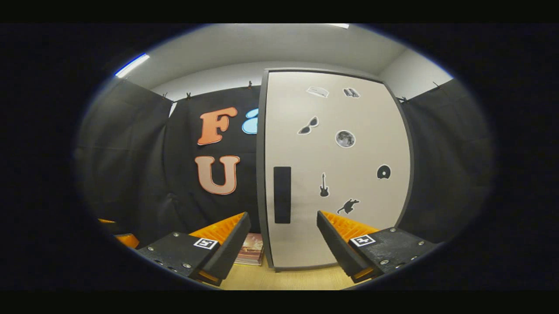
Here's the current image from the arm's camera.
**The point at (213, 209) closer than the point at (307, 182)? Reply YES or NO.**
NO.

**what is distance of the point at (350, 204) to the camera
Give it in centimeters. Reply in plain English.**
In this image, the depth of the point at (350, 204) is roughly 28.4 centimetres.

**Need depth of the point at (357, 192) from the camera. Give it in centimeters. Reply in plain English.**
From where the picture was taken, the point at (357, 192) is about 28.2 centimetres away.

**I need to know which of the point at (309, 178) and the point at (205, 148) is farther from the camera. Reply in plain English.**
Of the point at (309, 178) and the point at (205, 148), the more remote from the camera is the point at (205, 148).

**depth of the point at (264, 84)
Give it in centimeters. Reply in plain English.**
From the viewpoint of this photo, the point at (264, 84) is 30.4 centimetres away.

